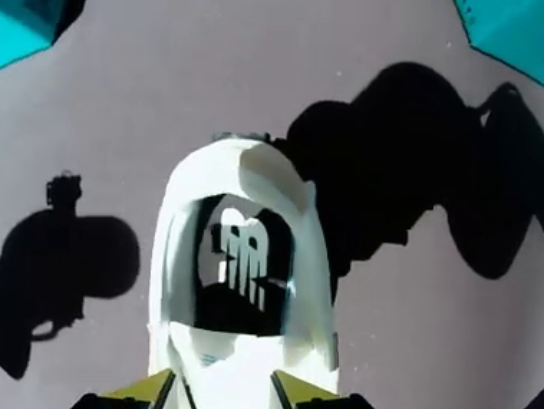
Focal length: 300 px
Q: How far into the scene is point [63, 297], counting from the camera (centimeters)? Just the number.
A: 21.3
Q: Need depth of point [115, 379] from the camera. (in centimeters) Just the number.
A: 21.1
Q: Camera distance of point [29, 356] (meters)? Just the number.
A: 0.210
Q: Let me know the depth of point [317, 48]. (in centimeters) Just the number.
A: 22.1
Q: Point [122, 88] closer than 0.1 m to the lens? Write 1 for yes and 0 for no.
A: 0
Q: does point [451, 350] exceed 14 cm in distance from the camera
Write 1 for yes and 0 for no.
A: 1
